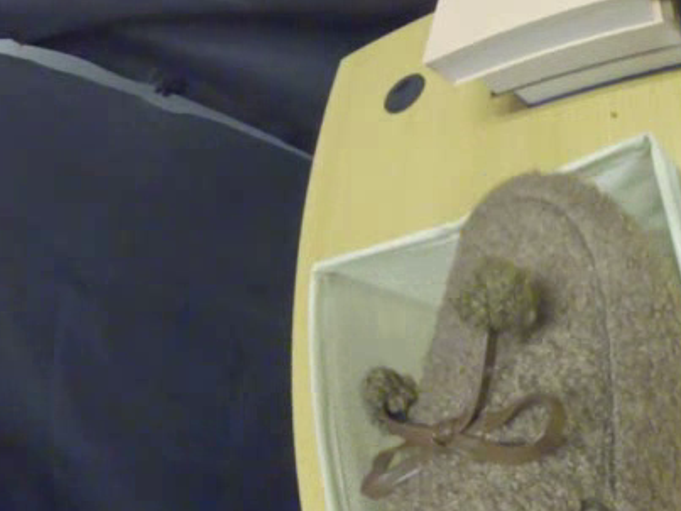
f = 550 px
Question: How far does the point at (x=362, y=307) lie from the point of view of this shot?
[1] 16.4 centimetres
[2] 31.0 centimetres
Answer: 2

Question: how much behind the point at (x=326, y=346) is the point at (x=191, y=210)
[1] 136.9 centimetres
[2] 65.4 centimetres
[3] 31.2 centimetres
Answer: 2

Question: What is the depth value of the point at (x=340, y=120)?
[1] 20.3 centimetres
[2] 38.0 centimetres
[3] 133.5 centimetres
[4] 71.2 centimetres
Answer: 4

Question: Ranking the point at (x=495, y=161) and the point at (x=377, y=252) by distance from the camera, which comes out farther?
[1] the point at (x=377, y=252)
[2] the point at (x=495, y=161)
Answer: 2

Question: So how far away from us is the point at (x=397, y=334) in this picture?
[1] 31.9 centimetres
[2] 14.5 centimetres
Answer: 1

